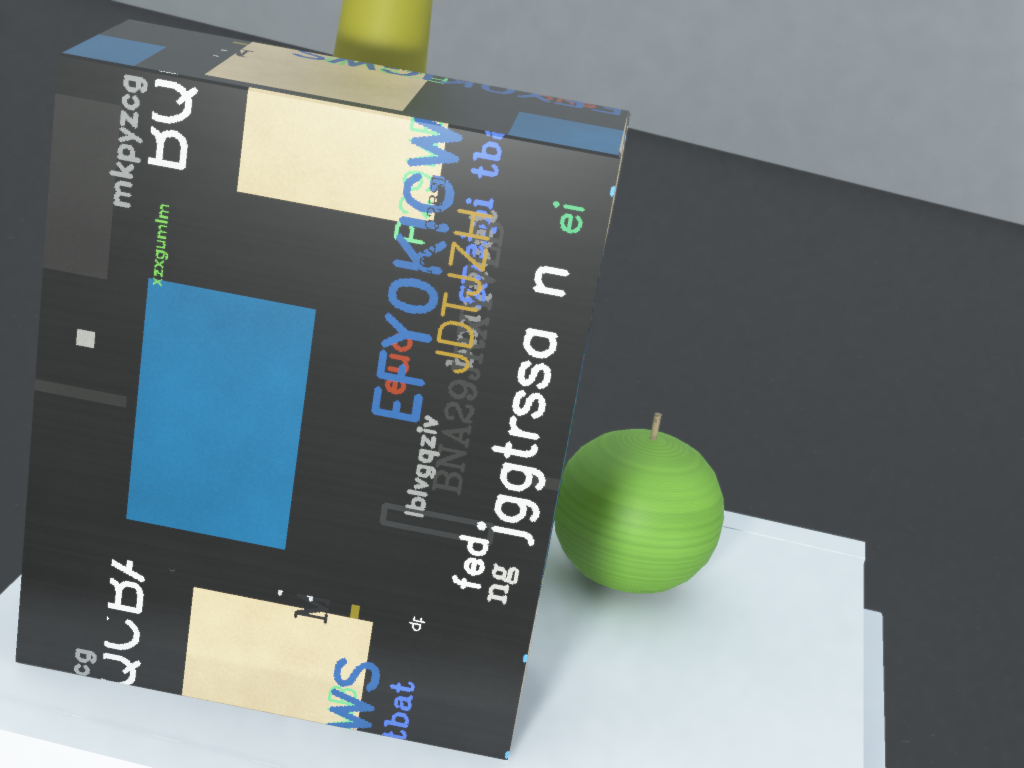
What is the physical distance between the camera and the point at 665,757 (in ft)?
1.874

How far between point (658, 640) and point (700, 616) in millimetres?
29

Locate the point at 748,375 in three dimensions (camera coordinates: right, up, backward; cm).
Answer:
(35.9, 1.3, -272.4)

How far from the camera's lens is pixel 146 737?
1.753 ft

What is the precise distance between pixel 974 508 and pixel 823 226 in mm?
1355

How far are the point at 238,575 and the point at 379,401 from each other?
2.88 inches

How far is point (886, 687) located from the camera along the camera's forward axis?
1881mm

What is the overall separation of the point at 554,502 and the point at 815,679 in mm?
163

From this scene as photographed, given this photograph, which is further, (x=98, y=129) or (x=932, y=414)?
(x=932, y=414)

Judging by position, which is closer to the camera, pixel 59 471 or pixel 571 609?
pixel 59 471

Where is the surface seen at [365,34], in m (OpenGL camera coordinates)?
(-0.048, 0.114, -0.582)

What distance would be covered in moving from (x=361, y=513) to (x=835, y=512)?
182.2 centimetres

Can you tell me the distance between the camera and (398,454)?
52.2cm

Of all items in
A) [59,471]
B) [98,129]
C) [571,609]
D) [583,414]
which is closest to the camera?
[98,129]

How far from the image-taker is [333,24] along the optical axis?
14.508 feet

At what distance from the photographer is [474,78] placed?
4.323m

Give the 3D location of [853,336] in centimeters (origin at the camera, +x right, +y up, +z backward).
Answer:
(56.9, 7.9, -299.0)

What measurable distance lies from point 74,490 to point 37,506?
1.3 cm

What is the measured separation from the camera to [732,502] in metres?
2.266

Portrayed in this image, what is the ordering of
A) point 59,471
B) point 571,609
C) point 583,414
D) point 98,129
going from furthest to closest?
1. point 583,414
2. point 571,609
3. point 59,471
4. point 98,129

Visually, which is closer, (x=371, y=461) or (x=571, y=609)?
(x=371, y=461)

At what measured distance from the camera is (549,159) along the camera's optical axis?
48.8cm

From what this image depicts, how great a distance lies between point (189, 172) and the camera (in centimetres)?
50.0
